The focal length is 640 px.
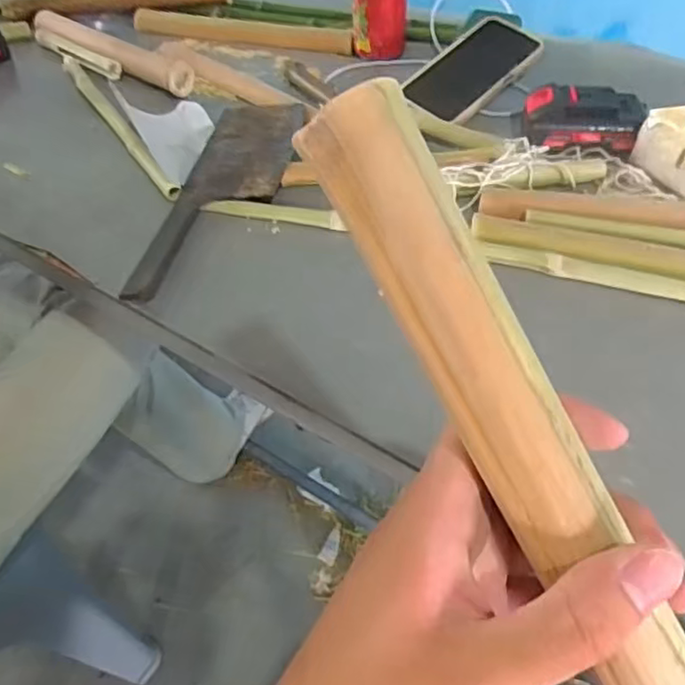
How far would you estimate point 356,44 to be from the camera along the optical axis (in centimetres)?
77.9

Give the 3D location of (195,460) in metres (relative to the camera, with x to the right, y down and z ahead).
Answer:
(-0.264, 0.211, 1.145)

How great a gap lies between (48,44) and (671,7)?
3.218ft

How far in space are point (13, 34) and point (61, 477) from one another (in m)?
0.572

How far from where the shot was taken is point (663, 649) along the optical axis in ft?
0.640

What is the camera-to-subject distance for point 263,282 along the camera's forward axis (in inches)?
19.66

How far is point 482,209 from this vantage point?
54.0 centimetres

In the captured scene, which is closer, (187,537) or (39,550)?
(39,550)

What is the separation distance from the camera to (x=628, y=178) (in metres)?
0.571

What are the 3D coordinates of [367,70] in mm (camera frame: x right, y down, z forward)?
(29, -316, 741)

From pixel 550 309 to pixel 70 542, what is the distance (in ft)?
3.621

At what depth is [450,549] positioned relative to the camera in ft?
0.656

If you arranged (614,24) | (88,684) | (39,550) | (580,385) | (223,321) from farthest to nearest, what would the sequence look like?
(614,24) > (88,684) > (39,550) > (223,321) > (580,385)

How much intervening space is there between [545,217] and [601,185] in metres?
0.088

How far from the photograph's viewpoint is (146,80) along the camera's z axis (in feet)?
2.468

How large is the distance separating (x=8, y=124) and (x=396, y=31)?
1.567ft

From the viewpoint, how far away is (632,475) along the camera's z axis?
368mm

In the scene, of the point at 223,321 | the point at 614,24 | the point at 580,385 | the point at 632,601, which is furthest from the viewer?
the point at 614,24

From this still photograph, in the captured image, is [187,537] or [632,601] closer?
[632,601]

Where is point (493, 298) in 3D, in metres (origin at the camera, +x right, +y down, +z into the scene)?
(0.045, -0.013, 0.193)

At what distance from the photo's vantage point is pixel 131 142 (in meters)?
0.623

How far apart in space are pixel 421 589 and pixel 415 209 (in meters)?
0.114

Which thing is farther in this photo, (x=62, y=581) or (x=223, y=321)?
(x=62, y=581)
